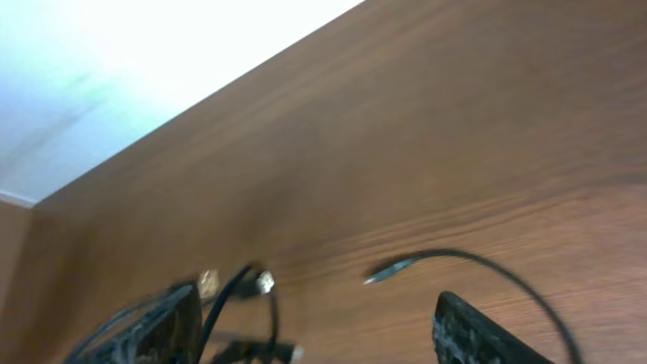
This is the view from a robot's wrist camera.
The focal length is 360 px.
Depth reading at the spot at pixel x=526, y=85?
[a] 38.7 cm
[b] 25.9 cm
[a]
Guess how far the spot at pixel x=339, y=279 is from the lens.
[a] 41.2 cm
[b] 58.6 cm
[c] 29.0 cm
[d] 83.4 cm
[a]
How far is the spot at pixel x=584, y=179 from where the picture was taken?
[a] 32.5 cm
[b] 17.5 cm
[a]
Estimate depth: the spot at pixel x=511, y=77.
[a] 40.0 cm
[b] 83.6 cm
[a]
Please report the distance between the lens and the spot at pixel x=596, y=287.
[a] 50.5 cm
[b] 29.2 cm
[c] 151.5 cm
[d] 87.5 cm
[b]
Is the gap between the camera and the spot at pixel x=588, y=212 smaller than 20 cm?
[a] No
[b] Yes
[a]
